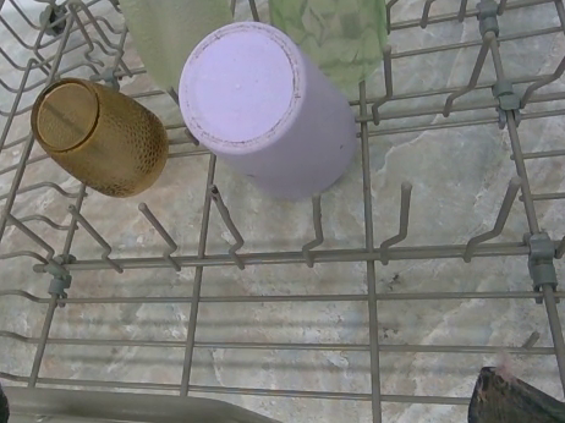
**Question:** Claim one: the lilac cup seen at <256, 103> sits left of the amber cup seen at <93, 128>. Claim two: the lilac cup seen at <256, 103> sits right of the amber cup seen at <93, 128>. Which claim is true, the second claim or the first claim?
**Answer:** The second claim

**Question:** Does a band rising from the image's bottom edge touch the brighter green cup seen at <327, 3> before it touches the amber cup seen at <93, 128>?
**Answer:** No

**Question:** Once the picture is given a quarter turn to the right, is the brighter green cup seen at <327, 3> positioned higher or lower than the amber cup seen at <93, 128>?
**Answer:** Lower

